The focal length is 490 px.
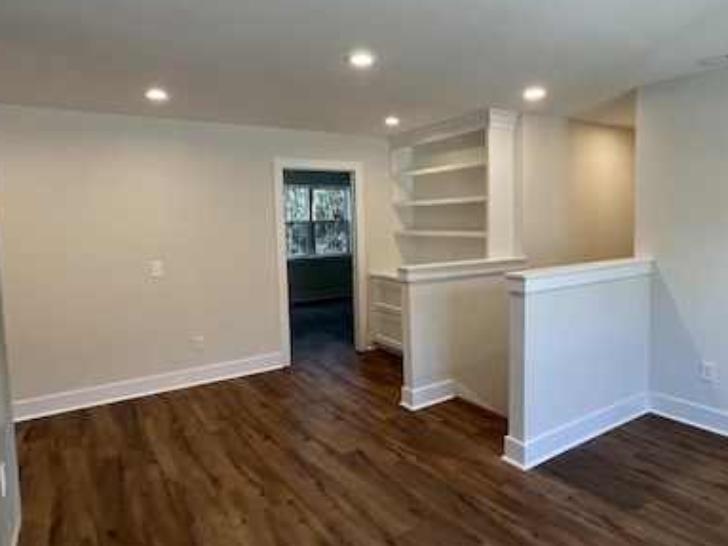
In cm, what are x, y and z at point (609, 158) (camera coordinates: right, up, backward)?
(245, 114, -454)

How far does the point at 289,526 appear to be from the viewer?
2.41 metres

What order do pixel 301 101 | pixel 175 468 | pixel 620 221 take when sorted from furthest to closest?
pixel 620 221
pixel 301 101
pixel 175 468

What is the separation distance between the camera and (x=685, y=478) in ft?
8.08

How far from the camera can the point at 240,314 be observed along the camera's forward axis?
15.5 feet

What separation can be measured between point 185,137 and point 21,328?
1848 mm

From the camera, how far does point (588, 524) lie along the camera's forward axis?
2191mm

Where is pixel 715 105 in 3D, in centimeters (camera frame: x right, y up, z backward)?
(220, 105, -276)

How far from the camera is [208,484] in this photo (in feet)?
9.39

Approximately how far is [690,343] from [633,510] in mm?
1371

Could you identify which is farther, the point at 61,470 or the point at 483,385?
the point at 483,385

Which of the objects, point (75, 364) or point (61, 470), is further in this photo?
point (75, 364)

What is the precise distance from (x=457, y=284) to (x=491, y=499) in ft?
5.80

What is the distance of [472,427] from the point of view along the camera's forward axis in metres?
3.30

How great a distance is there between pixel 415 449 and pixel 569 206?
2682 millimetres

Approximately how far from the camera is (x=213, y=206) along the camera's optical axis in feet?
14.8

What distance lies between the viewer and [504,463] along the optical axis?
9.14 ft

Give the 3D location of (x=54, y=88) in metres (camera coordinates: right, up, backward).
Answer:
(-1.90, 1.18, -3.37)

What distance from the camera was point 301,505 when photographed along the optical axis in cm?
257

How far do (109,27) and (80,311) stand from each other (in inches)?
98.4

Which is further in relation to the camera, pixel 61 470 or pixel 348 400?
pixel 348 400

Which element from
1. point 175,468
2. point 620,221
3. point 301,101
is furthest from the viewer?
point 620,221

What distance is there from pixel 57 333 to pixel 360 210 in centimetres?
274
